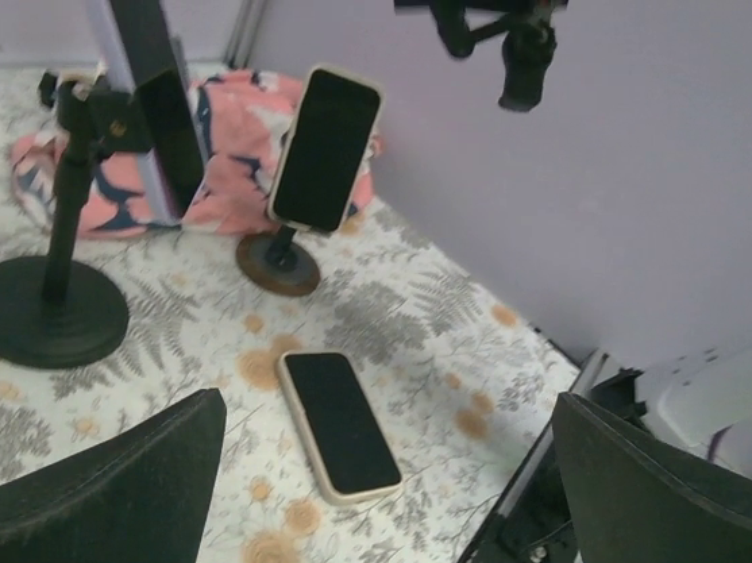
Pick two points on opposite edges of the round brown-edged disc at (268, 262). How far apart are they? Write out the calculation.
Actual span: about 8.9 cm
Edge pixels: (237, 251), (318, 280)
Apparent span = sqrt((318 - 237)^2 + (280 - 251)^2) = 86 px
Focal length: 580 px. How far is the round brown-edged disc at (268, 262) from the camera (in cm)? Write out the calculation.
Depth = focal length * actual span / apparent span = 580 * 8.9 / 86 = 60.0 cm
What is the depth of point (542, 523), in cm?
53.6
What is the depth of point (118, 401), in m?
0.435
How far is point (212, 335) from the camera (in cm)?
52.0
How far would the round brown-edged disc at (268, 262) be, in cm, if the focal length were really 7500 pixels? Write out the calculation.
Depth = focal length * actual span / apparent span = 7500 * 8.9 / 86 = 776.2 cm
